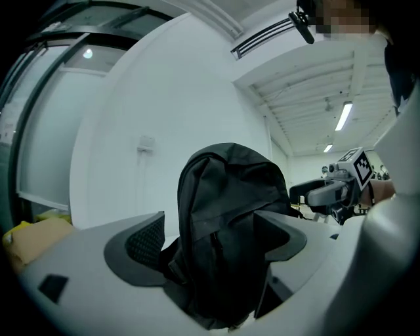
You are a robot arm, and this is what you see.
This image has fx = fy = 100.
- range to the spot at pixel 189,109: 666 mm
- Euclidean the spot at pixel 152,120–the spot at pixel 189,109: 292 mm
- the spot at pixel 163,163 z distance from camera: 533 mm
